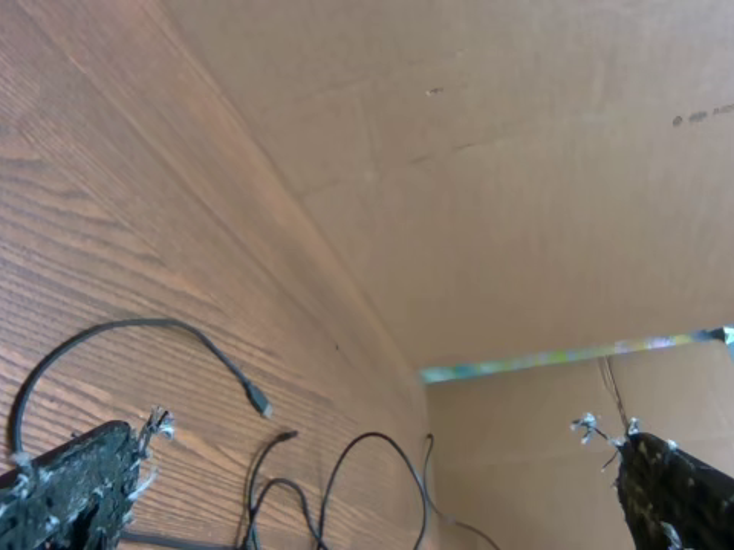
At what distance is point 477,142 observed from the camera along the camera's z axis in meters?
0.650

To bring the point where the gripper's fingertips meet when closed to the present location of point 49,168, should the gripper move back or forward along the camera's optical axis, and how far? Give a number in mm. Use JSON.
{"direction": "forward", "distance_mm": 223}

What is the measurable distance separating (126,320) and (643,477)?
346mm

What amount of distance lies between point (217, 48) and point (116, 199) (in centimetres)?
24.7

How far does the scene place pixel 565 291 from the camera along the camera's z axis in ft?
3.131

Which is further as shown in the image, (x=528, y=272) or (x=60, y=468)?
(x=528, y=272)

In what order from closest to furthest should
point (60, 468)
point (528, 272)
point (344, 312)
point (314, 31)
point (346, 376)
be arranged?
point (60, 468) < point (314, 31) < point (346, 376) < point (344, 312) < point (528, 272)

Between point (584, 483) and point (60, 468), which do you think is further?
point (584, 483)

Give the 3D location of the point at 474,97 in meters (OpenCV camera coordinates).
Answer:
(0.130, -0.214, 0.592)

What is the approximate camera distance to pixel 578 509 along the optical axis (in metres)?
1.028

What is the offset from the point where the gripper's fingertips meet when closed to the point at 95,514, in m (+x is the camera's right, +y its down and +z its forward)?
(-0.048, 0.006, -0.011)

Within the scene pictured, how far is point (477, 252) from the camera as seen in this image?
0.848 m

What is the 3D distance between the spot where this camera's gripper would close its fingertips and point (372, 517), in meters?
0.705

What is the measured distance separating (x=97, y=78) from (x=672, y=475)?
0.429 m

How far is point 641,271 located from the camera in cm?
89.6

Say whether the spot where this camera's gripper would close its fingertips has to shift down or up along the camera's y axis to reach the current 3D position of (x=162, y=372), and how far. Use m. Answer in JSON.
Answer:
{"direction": "down", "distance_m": 0.039}

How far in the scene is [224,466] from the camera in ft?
1.387

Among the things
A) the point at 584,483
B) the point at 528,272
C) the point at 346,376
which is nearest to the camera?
the point at 346,376

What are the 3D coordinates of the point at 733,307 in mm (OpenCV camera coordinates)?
(768, 69, 1007)

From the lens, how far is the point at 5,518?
6.5cm

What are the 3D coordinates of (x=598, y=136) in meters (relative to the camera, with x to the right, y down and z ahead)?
(0.306, -0.183, 0.643)

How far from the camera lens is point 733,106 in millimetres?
602

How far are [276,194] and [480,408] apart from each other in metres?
0.819

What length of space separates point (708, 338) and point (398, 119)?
3.164 feet

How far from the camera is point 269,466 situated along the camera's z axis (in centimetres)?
49.1

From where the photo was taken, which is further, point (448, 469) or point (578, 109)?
point (448, 469)

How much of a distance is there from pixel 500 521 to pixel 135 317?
981mm
